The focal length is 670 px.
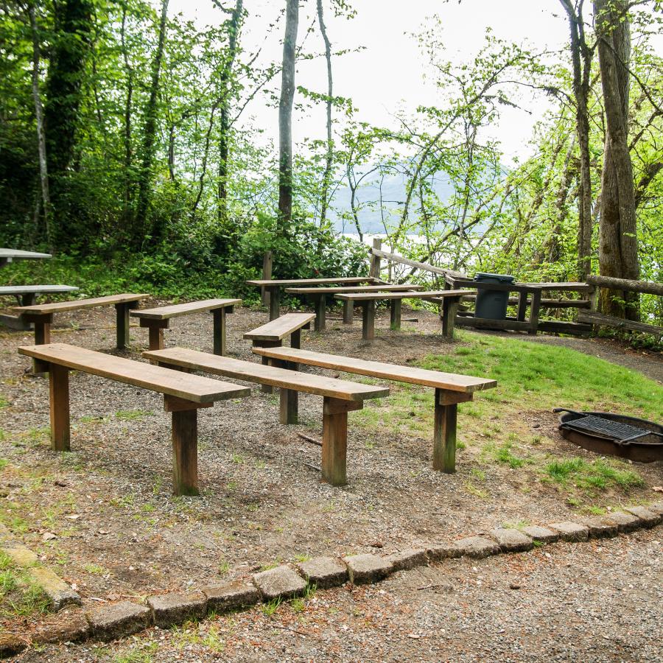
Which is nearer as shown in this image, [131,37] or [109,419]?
[109,419]

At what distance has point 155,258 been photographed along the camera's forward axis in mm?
11977

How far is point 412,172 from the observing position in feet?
46.6

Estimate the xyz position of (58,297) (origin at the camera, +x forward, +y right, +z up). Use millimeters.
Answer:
(9438, -3866, 475)

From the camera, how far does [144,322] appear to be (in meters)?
6.21

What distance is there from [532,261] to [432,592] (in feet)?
46.8

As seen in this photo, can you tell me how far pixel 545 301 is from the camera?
11.4 meters

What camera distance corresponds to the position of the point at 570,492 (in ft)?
13.5

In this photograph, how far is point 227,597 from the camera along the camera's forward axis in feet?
8.20

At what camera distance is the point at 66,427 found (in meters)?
4.11

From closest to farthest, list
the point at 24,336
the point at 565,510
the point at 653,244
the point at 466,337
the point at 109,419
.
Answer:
the point at 565,510 < the point at 109,419 < the point at 24,336 < the point at 466,337 < the point at 653,244

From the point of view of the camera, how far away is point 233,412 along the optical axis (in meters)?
5.26

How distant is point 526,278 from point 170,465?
13.0m

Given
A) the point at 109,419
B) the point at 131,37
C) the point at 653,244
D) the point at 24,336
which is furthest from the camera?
the point at 653,244

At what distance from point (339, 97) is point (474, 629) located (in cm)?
1253

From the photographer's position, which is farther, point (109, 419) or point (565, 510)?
point (109, 419)

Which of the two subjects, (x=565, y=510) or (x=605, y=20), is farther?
(x=605, y=20)

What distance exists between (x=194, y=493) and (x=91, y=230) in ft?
31.5

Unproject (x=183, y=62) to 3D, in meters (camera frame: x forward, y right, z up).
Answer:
(12.45, -2.77, 5.03)

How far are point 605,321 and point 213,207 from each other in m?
8.19

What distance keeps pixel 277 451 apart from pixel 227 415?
90 cm

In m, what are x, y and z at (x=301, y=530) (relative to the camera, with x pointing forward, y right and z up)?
(3.22, -0.14, -0.96)

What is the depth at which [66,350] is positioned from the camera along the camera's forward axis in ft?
14.2
